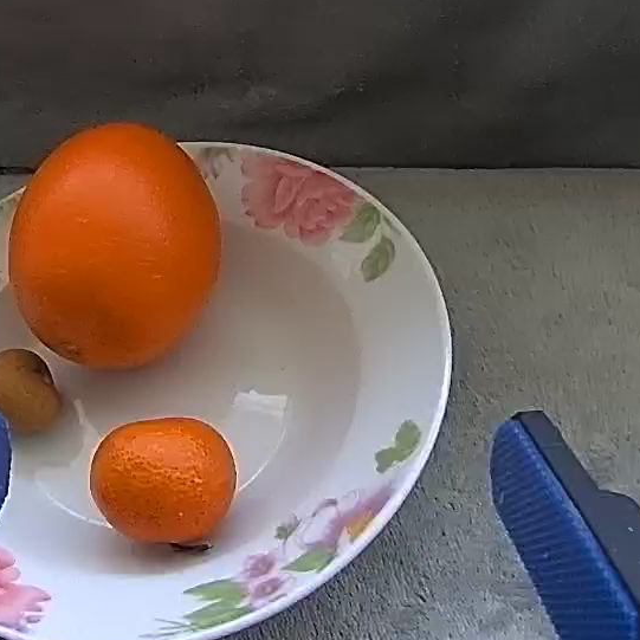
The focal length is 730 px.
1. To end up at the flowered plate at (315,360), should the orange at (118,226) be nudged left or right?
Right
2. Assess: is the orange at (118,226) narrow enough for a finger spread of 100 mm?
Yes
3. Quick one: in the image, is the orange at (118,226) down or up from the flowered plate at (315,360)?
Up
